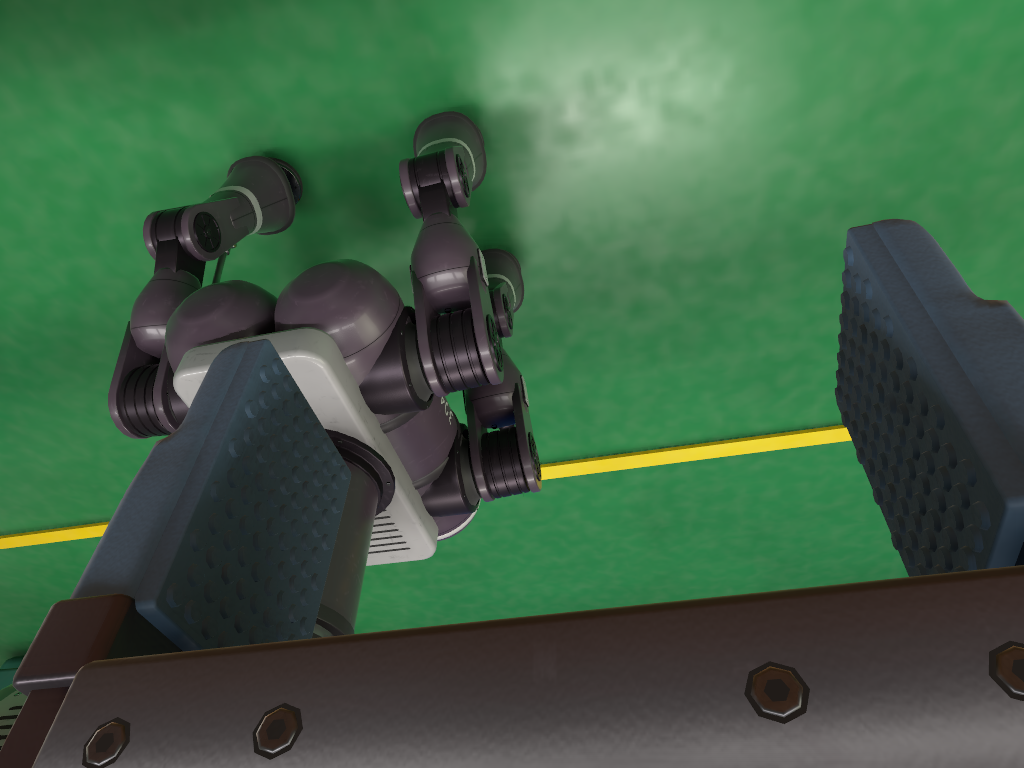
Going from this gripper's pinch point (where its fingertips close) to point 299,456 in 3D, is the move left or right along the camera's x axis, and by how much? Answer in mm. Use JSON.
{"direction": "left", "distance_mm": 46}

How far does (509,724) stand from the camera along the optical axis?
61 millimetres

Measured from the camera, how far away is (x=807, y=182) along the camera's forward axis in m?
1.273

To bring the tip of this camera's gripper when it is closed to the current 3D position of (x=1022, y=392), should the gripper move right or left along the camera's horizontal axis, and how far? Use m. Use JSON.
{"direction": "right", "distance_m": 0.047}

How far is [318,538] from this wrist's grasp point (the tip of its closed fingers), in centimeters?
5.3

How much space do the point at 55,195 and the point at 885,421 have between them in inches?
60.87

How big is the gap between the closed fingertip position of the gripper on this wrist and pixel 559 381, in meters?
1.514

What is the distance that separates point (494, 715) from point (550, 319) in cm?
146.1

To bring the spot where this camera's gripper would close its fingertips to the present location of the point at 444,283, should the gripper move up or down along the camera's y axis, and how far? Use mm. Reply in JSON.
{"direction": "up", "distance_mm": 118}

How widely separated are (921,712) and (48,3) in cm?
139.4

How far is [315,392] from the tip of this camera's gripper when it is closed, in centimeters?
71.5

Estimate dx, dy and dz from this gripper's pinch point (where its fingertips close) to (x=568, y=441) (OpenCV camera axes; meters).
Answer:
(0.130, 0.143, 1.660)

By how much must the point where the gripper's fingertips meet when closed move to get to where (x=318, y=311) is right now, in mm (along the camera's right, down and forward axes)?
(-223, -78, 682)

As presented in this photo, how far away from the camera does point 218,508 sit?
0.106m

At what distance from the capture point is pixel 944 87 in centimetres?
115.0

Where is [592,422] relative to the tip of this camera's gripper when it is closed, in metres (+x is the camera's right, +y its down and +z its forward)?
(0.183, 0.094, 1.608)

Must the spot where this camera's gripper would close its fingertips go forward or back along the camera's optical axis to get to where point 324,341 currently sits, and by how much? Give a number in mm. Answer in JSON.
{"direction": "forward", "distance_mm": 663}

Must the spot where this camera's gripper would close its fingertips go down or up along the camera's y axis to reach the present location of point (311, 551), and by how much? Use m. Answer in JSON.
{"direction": "down", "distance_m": 0.032}

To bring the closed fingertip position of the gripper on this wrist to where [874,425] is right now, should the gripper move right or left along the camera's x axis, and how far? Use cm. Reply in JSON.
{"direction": "right", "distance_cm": 4.6}

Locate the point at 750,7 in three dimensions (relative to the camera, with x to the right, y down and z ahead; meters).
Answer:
(0.349, -0.551, 1.072)
